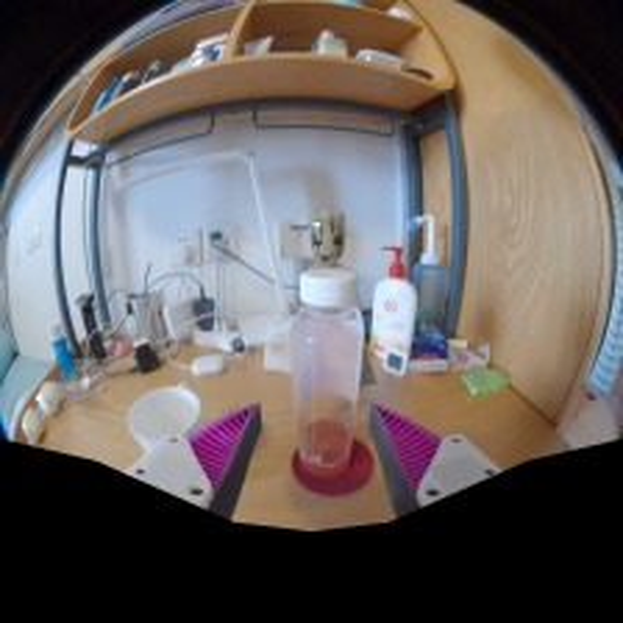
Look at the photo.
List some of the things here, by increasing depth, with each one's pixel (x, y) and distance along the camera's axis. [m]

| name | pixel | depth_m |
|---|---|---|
| clear plastic bottle | [326, 335] | 0.149 |
| white mug | [162, 413] | 0.197 |
| red round coaster | [360, 468] | 0.207 |
| green packet | [476, 382] | 0.297 |
| black power adapter | [146, 357] | 0.361 |
| white lotion pump bottle | [393, 298] | 0.369 |
| blue small box | [429, 343] | 0.398 |
| white lotion pump bottle | [429, 276] | 0.427 |
| clear plastic bottle | [429, 279] | 0.428 |
| white desk lamp | [221, 337] | 0.449 |
| black power adapter | [204, 307] | 0.455 |

